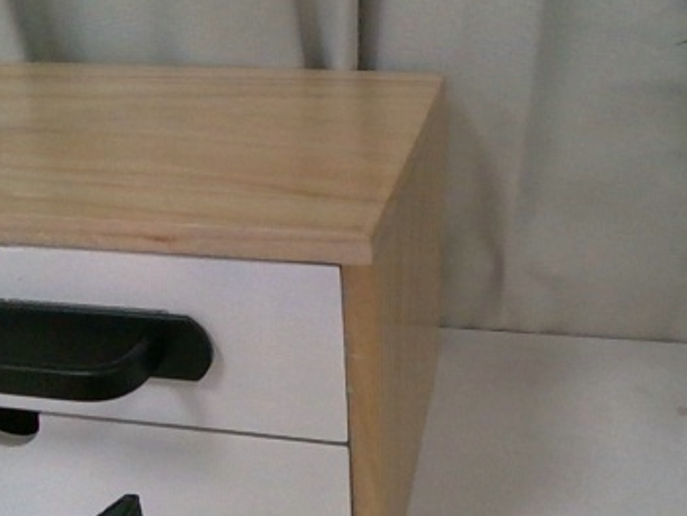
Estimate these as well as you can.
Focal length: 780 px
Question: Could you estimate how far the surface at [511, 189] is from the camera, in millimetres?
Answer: 549 millimetres

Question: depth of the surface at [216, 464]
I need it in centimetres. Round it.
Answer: 33 centimetres

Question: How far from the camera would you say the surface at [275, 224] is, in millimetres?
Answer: 287 millimetres

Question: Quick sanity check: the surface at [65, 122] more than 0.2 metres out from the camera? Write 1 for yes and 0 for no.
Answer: 1

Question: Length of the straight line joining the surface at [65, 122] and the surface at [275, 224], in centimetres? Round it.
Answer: 20 centimetres

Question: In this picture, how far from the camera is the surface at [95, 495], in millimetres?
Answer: 360 millimetres

